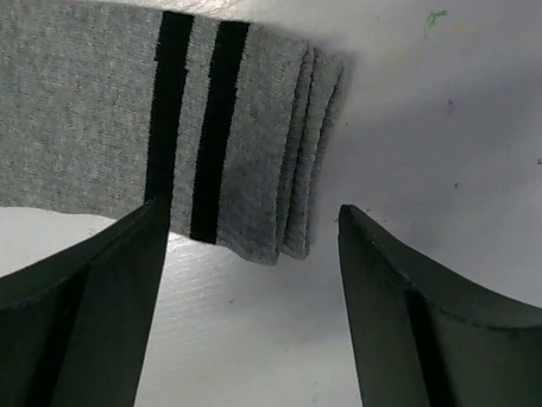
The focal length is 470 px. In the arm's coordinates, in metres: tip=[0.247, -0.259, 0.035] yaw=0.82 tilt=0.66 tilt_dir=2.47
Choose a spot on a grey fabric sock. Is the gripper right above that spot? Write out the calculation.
Grey fabric sock: pixel (86, 107)
Spot straight below the gripper: (256, 199)
Offset right in the picture ≈ -0.067 m
Offset up in the picture ≈ 0.029 m
Picture right, in the arm's axes = (cos(yaw), sin(yaw)) = (cos(0.82), sin(0.82)) = (0.682, 0.731)
Picture up, in the arm's axes = (-sin(yaw), cos(yaw)) = (-0.731, 0.682)
Move = offset right × picture right + offset up × picture up = -0.067 × (0.682, 0.731) + 0.029 × (-0.731, 0.682) = (-0.067, -0.029) m
Target = tip + move = (0.247, -0.259) + (-0.067, -0.029) = (0.180, -0.288) m
Distance to move = √((-0.067)² + (-0.029)²) = 0.073 m
Lined up (within 0.02 m)? 0.073 ≥ 0.02, so no
